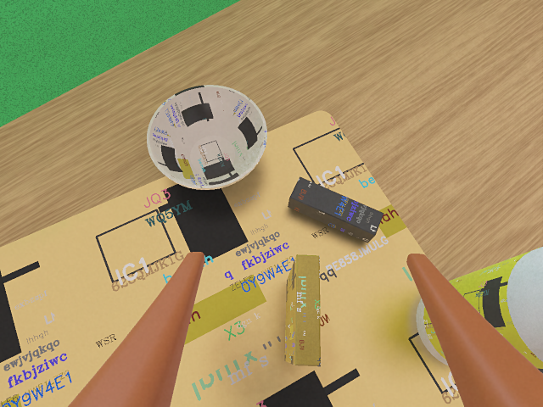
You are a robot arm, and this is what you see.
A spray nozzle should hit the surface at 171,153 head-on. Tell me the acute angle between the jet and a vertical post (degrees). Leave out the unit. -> 48
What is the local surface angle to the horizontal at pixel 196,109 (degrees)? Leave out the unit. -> 53
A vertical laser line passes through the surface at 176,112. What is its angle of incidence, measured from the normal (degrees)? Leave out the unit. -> 59
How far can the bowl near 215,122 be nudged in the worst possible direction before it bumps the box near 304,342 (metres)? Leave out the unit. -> 0.084
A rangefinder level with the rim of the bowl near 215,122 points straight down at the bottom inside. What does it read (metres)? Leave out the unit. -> 0.037
